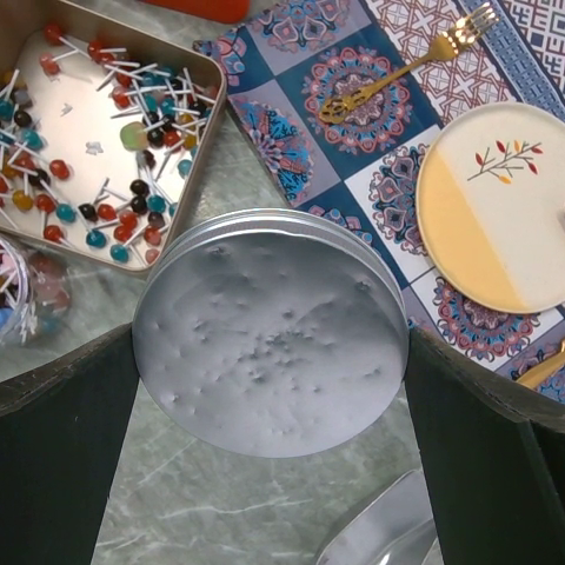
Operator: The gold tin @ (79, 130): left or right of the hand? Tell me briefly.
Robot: left
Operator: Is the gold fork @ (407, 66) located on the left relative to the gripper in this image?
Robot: No.
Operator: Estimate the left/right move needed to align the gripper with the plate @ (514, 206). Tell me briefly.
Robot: 228 mm right, approximately.
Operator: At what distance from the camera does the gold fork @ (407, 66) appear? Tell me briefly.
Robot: About 453 mm from the camera.
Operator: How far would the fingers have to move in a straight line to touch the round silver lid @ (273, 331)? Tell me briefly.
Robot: 17 mm.
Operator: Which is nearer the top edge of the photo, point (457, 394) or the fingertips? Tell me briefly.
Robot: The fingertips are nearer the top of the photo than point (457, 394).
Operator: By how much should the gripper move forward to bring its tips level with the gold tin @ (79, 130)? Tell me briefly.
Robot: Around 275 mm forward.
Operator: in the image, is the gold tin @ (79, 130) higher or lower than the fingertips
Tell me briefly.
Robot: The gold tin @ (79, 130) is higher in the image.
